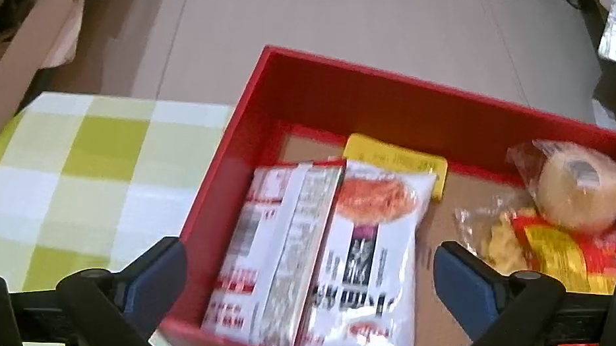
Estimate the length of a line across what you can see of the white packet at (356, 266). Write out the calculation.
Physical size: about 5.4 cm
Endpoints: (319, 261), (415, 275)
Size in pixels = sqrt((415 - 319)^2 + (275 - 261)^2) = 97 px
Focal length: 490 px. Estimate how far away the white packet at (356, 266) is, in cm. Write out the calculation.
Depth = focal length * physical size / size in pixels = 490 * 5.4 / 97 = 27.3 cm
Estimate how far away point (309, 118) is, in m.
0.35
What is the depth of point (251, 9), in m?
0.86
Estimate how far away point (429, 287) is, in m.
0.29
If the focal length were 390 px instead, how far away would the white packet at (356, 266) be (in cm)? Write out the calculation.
Depth = focal length * physical size / size in pixels = 390 * 5.4 / 97 = 21.7 cm
